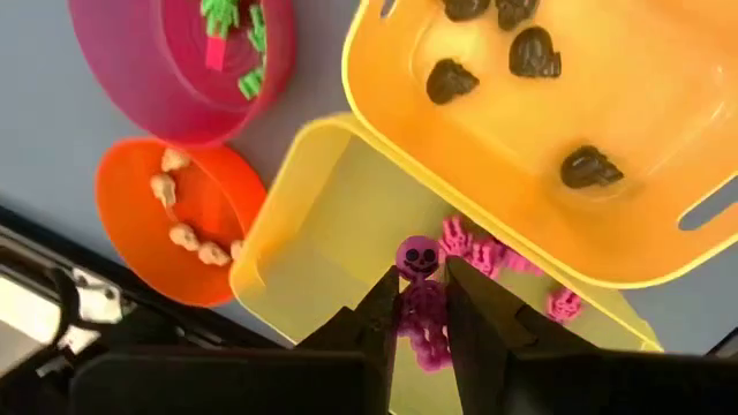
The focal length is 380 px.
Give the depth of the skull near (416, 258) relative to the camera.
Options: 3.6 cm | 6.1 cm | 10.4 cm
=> 10.4 cm
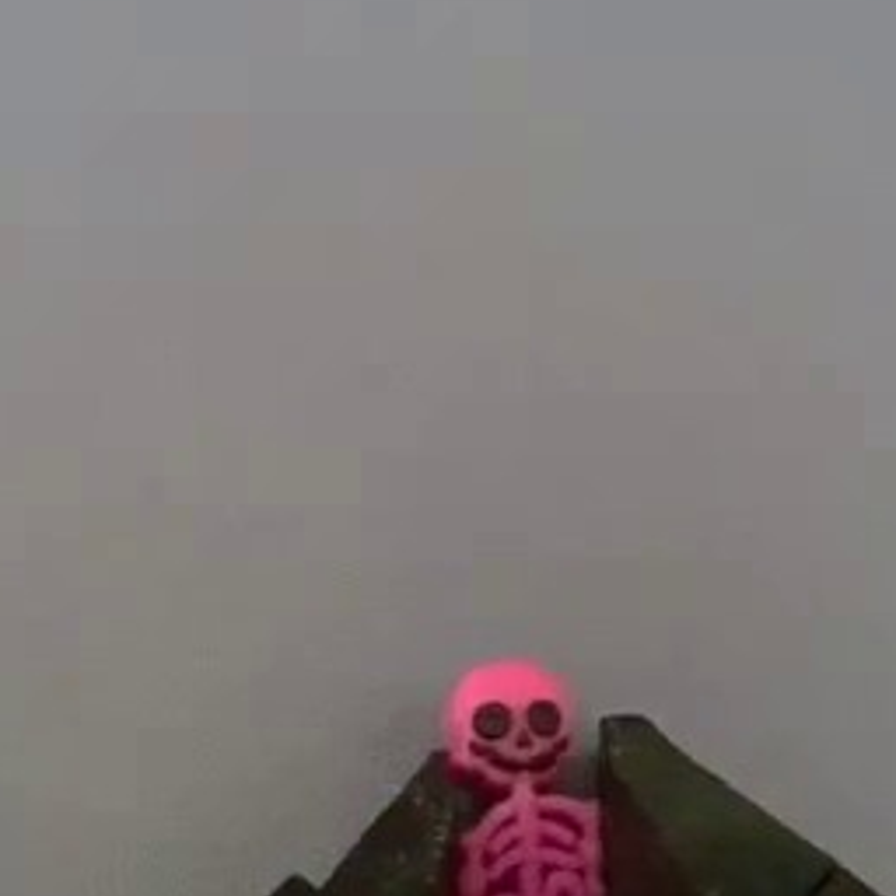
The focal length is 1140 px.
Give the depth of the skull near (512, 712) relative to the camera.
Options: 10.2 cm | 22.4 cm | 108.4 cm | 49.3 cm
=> 10.2 cm
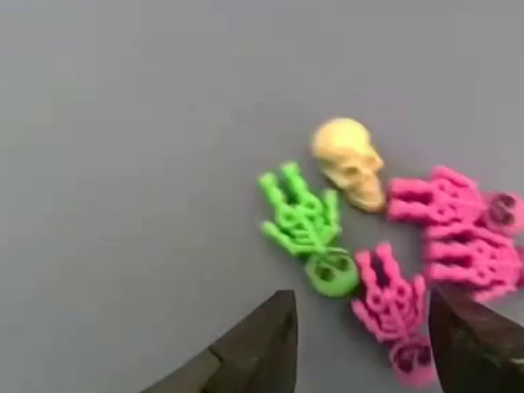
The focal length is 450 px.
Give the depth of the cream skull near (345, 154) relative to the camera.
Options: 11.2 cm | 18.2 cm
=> 11.2 cm
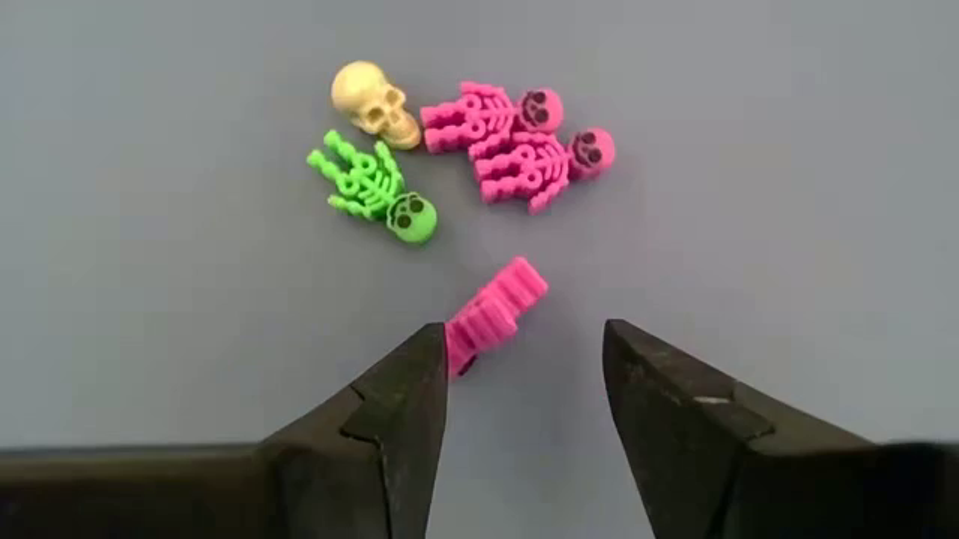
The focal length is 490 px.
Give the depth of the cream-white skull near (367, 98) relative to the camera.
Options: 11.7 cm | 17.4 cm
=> 11.7 cm
